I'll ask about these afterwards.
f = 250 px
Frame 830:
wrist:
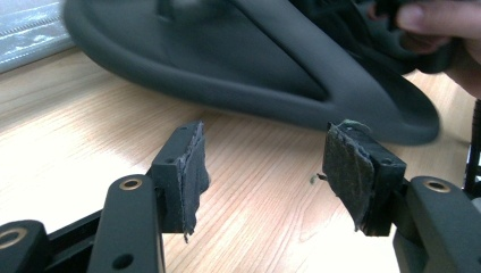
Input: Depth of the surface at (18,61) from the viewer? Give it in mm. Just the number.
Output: 171
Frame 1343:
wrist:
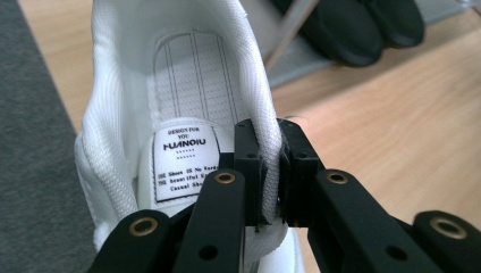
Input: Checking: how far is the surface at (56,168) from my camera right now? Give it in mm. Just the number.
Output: 754
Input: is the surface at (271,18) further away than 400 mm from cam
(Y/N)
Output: N.
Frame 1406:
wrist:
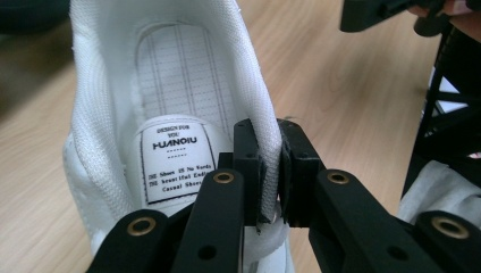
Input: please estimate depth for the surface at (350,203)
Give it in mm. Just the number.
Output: 62
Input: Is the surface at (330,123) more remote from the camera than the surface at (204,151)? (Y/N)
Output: Y.
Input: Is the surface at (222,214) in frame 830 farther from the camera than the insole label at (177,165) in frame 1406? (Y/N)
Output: Y.
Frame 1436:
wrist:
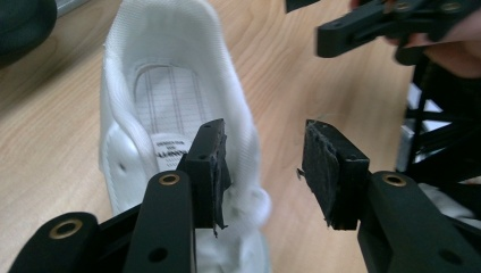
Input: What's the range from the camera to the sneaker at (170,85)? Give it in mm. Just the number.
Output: 191
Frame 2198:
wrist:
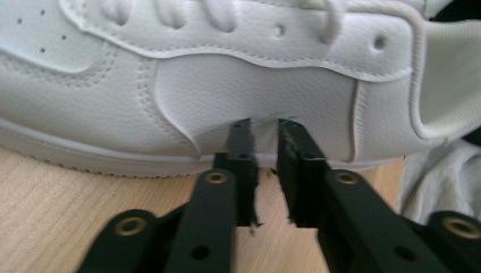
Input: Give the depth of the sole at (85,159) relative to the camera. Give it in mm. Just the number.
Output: 94
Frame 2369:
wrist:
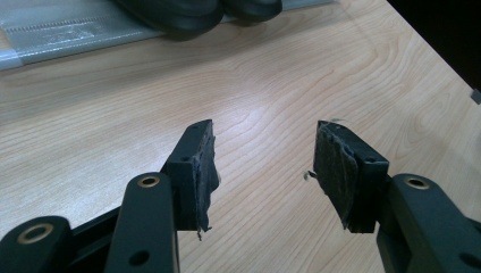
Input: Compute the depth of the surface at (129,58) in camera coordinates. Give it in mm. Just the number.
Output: 205
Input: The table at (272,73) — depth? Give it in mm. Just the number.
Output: 268
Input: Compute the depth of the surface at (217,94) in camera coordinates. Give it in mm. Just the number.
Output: 224
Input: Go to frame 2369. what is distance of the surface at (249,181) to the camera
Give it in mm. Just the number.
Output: 196
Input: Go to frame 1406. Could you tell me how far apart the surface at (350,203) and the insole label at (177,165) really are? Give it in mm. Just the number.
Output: 69
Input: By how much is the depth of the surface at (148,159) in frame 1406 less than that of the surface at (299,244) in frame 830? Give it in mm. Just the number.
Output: 84
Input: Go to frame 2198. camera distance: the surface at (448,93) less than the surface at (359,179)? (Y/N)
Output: N.
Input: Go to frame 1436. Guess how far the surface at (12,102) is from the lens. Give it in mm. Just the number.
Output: 171
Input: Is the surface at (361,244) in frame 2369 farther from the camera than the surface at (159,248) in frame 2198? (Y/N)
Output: Y.
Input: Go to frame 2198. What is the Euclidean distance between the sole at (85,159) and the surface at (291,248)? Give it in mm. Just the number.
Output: 120
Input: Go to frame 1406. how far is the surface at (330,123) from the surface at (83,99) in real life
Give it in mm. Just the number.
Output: 228
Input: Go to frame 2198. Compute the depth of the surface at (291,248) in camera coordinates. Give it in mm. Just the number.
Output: 148
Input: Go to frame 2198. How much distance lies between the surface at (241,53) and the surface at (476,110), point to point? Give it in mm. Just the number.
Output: 118
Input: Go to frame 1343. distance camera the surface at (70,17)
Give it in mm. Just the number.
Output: 229
